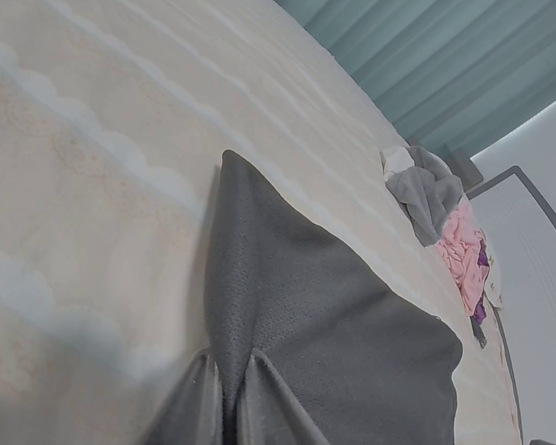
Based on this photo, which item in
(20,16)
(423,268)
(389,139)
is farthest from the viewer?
(389,139)

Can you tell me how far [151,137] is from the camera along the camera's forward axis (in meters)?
0.13

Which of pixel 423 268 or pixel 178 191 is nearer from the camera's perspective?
pixel 178 191

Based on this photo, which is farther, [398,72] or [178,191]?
[398,72]

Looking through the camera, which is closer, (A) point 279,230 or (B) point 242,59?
(A) point 279,230

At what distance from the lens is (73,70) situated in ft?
0.36

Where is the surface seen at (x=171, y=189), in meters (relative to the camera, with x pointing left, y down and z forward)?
(0.051, -0.016, 0.124)

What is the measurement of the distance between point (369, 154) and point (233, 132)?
1.118 ft

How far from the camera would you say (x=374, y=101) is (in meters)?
1.49

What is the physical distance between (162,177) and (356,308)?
14.3cm

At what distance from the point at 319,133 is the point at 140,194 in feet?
0.86

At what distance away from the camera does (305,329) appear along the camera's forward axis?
0.14 m

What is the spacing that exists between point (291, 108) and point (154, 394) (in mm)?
296

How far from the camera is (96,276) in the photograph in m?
0.08

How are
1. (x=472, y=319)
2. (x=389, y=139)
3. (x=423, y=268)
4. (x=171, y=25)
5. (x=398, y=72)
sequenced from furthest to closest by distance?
1. (x=398, y=72)
2. (x=389, y=139)
3. (x=472, y=319)
4. (x=423, y=268)
5. (x=171, y=25)

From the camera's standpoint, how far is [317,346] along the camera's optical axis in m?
0.14

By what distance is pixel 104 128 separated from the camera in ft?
0.36

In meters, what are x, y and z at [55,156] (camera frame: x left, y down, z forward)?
(0.089, -0.027, 0.086)

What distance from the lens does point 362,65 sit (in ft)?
4.47

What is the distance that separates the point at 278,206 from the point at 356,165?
248 millimetres

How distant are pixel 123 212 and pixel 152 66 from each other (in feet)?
0.40

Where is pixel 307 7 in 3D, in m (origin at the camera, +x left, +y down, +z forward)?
(-0.194, -1.090, 1.186)

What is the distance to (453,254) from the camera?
0.58 m
